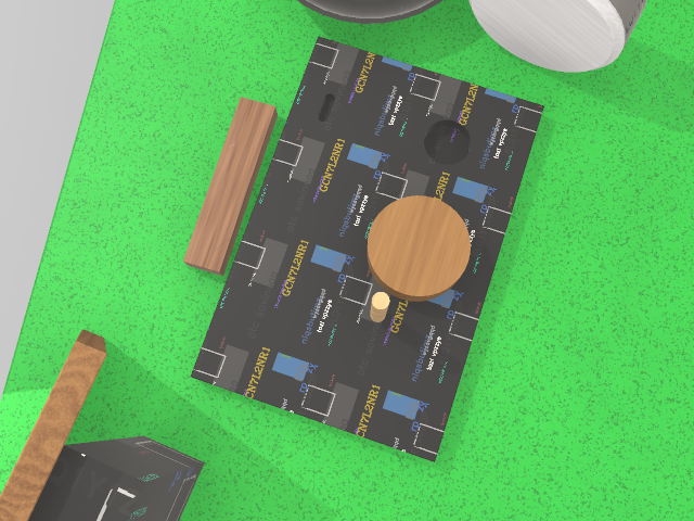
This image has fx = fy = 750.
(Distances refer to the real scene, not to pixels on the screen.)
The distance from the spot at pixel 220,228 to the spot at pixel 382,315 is 10.0 cm.
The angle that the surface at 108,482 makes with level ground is 0 degrees.
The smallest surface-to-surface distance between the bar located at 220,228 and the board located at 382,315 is 0.5 cm.
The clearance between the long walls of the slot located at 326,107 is 0.6 cm.
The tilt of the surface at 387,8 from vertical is 53 degrees.
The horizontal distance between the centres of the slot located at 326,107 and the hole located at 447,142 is 6.8 cm.
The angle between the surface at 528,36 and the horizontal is 90 degrees.
